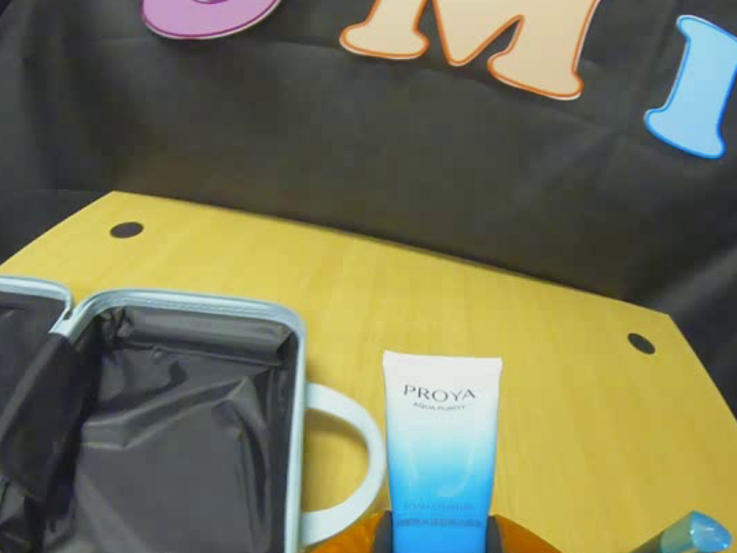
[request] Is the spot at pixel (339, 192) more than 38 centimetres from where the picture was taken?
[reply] Yep.
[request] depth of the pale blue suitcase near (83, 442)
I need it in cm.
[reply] 28.6 centimetres.
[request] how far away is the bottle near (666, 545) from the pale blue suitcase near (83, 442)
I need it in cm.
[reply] 44.6 centimetres.
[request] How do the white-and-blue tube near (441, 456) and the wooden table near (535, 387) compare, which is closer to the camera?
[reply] The white-and-blue tube.
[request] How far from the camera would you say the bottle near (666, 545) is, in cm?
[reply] 17.9 centimetres.
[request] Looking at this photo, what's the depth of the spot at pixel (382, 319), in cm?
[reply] 49.9 centimetres.
